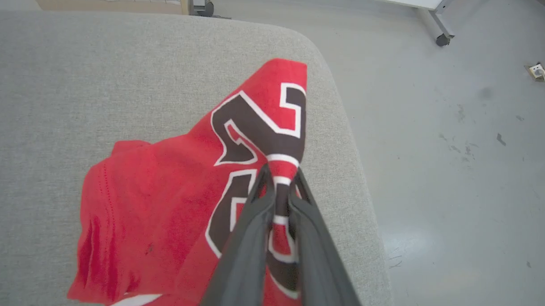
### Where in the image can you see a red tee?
(164, 182)

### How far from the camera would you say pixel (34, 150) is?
About 20.3 centimeters from the camera.

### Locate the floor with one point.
(455, 145)

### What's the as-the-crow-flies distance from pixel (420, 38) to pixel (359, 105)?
Just about 63.7 centimeters.

